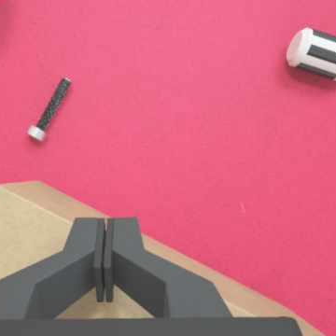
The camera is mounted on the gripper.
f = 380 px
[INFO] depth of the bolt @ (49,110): 9.2 in
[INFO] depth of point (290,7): 10.7 in
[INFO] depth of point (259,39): 10.5 in
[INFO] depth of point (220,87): 10.3 in
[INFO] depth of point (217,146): 10.3 in
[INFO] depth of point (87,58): 9.7 in
